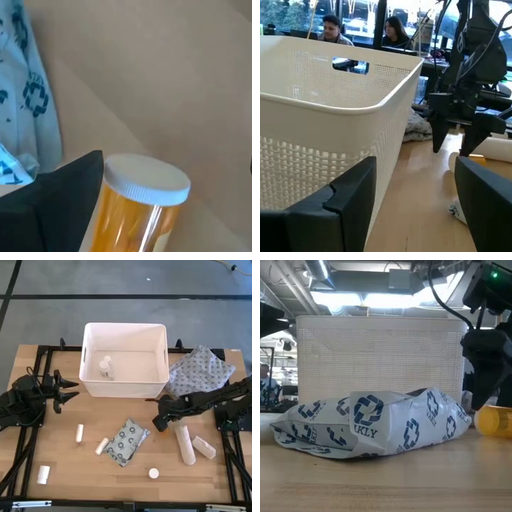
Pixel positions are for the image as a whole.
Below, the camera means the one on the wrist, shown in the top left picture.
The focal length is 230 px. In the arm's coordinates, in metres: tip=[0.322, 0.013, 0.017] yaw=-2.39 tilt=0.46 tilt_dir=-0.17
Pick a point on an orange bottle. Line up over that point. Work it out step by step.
Orange bottle: pixel (138, 203)
Where the gripper would land: (189, 157)
Gap right in the image ≈ -0.016 m
Gap up in the image ≈ -0.015 m
Image right, in the arm's axes = (cos(yaw), sin(yaw)) = (cos(-2.39), sin(-2.39)) = (-0.731, -0.683)
Image up, in the arm's axes = (-sin(yaw), cos(yaw)) = (0.683, -0.731)
Move = gap right * image right + gap up * image up = -0.016 * (-0.731, -0.683) + (-0.015) * (0.683, -0.731) = (0.001, 0.022) m
New position = tip + move = (0.322, 0.013) + (0.001, 0.022) = (0.323, 0.035) m
Distance to move = sqrt(0.001^2 + 0.022^2) = 0.022 m
Already lined up (within 0.02 m)? 0.022 >= 0.02, so no
